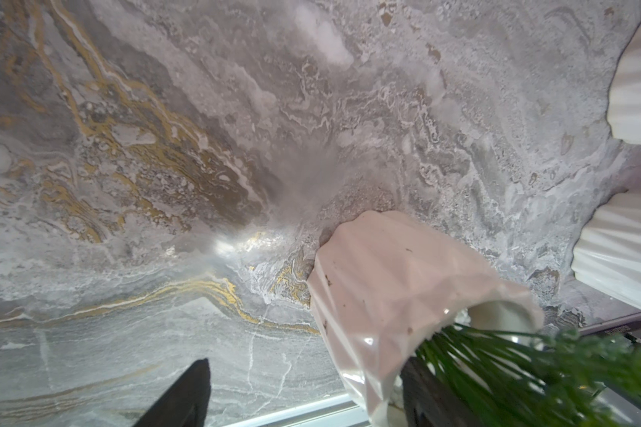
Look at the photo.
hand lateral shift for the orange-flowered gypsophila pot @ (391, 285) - 1.3 inches to the right.
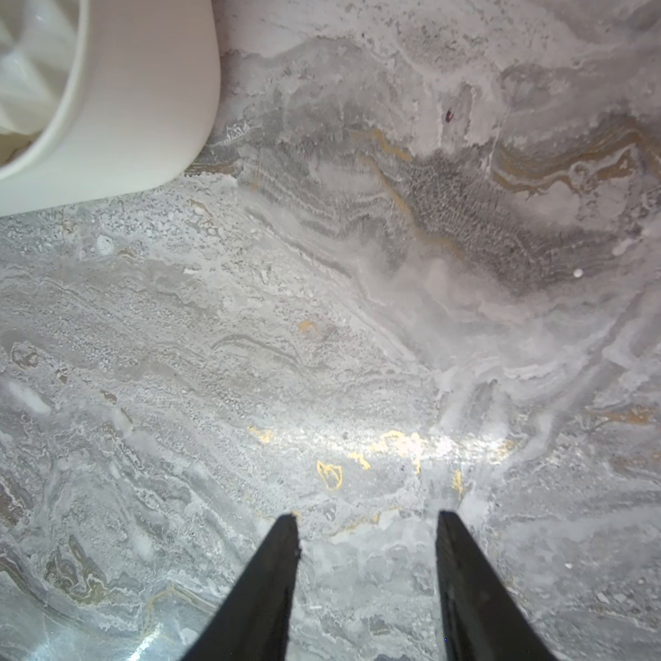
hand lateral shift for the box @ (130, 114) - 3.0 inches to the left.
